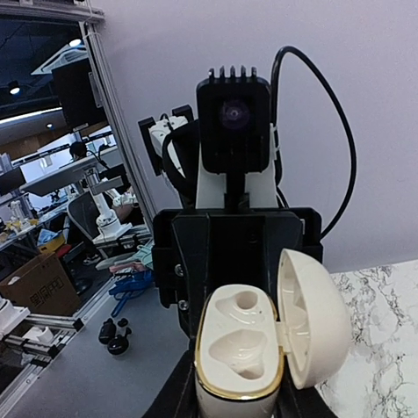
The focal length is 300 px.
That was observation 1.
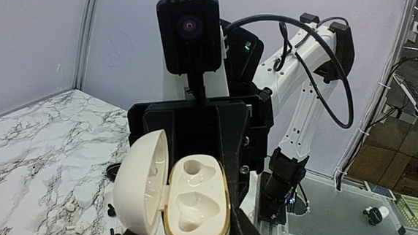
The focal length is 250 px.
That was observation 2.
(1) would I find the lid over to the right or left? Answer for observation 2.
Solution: left
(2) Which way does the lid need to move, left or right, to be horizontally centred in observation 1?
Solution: left
